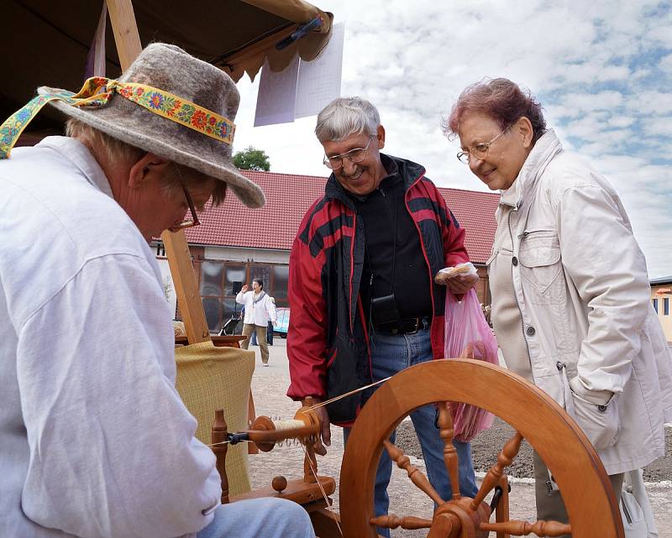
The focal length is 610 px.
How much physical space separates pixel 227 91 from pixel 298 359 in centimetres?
120

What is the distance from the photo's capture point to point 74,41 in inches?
154

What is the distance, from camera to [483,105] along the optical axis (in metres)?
1.96

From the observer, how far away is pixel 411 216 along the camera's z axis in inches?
88.4

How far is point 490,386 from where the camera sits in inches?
52.4

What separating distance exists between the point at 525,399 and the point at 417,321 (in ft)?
3.13

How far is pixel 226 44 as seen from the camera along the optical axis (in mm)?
3721

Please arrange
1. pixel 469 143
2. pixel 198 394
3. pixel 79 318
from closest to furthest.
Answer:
1. pixel 79 318
2. pixel 469 143
3. pixel 198 394

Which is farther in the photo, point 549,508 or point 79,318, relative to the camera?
point 549,508

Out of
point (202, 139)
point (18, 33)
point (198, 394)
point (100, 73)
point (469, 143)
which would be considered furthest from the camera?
point (18, 33)

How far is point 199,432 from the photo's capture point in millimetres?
2492

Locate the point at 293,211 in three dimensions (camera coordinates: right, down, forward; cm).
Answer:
(-148, -199, 2116)

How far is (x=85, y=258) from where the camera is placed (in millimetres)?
800

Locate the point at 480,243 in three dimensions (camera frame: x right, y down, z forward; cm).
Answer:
(505, -88, 2123)

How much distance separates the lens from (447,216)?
93.0 inches

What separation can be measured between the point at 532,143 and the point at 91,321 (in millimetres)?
1619

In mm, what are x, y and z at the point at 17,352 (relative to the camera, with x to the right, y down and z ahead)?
(-412, 109, 784)

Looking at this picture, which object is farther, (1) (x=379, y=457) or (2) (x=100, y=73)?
(2) (x=100, y=73)

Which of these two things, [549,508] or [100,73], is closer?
[549,508]

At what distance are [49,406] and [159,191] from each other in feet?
1.55

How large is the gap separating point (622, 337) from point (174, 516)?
49.7 inches

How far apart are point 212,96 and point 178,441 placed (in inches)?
27.2

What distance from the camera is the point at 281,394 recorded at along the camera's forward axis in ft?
23.5
